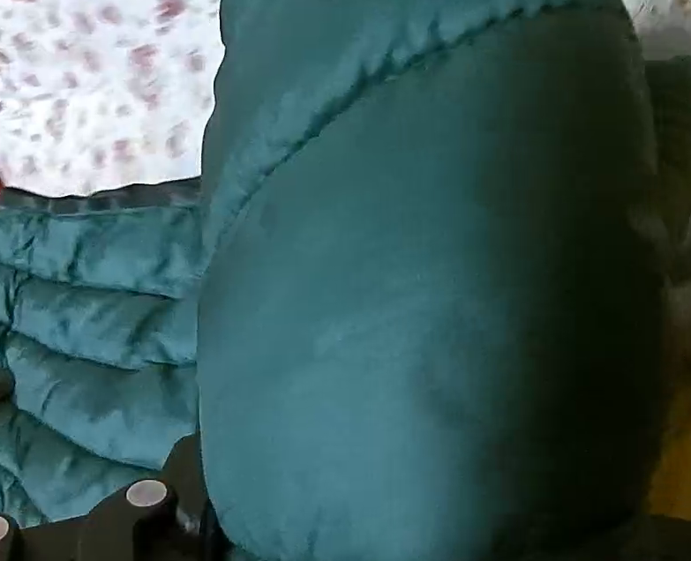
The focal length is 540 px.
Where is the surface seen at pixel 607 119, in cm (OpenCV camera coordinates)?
(3.5, -2.1, 6.4)

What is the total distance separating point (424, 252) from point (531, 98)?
0.03 m

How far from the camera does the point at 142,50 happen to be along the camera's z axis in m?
0.45

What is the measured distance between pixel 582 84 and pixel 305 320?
0.157 feet

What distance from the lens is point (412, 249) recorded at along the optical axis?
0.201 ft

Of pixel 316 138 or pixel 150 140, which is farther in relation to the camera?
pixel 150 140

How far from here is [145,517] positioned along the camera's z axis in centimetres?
7.4

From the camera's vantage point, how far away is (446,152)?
0.06 meters

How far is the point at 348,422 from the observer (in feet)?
0.20

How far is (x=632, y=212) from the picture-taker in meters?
0.06

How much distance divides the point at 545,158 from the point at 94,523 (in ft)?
0.27

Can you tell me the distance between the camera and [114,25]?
45.1cm

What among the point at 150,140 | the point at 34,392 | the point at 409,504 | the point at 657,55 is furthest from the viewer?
the point at 150,140

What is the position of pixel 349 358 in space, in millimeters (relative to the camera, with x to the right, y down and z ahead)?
(0, 9, 63)

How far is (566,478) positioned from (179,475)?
0.213 feet

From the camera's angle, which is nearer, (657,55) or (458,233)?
(458,233)

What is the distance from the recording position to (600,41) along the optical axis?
67mm

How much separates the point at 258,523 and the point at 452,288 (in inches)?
1.67

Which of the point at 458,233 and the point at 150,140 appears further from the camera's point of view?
the point at 150,140

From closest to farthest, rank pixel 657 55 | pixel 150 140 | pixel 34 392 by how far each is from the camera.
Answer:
1. pixel 657 55
2. pixel 34 392
3. pixel 150 140

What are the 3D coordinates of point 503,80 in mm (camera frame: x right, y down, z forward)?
(20, -25, 64)

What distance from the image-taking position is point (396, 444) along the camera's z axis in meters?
0.06
